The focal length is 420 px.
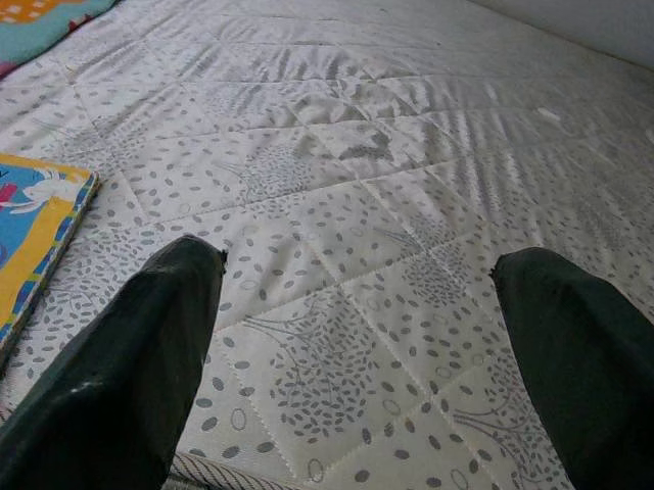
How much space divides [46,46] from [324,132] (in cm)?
28.9

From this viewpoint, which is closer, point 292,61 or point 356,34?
point 292,61

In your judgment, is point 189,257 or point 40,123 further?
point 40,123

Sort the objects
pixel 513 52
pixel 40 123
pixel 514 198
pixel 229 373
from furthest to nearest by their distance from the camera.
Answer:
1. pixel 513 52
2. pixel 514 198
3. pixel 40 123
4. pixel 229 373

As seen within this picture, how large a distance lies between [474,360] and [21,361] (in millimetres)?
280

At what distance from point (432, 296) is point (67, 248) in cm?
26.4

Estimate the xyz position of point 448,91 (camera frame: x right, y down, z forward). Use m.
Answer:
(0.192, -0.238, 0.657)

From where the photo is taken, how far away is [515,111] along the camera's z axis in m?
0.69

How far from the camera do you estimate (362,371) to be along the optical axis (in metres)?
0.27

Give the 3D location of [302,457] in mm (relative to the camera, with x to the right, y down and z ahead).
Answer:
(-13, 116, 224)

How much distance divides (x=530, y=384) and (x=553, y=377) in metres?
0.01

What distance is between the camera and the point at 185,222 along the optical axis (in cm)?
31.4

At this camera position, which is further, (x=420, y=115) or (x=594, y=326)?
(x=420, y=115)

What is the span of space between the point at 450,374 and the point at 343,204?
17.2cm

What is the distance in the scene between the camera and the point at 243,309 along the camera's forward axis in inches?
10.87

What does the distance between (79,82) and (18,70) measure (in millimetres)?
48

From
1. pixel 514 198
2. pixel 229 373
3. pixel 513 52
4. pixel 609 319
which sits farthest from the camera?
pixel 513 52

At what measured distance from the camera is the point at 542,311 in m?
0.08

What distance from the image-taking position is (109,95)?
395 millimetres

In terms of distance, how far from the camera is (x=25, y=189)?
28.7 cm

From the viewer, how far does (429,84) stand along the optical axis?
653mm

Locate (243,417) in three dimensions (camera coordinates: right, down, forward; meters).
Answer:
(-0.046, 0.097, 0.230)

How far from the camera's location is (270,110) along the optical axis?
45.9 cm
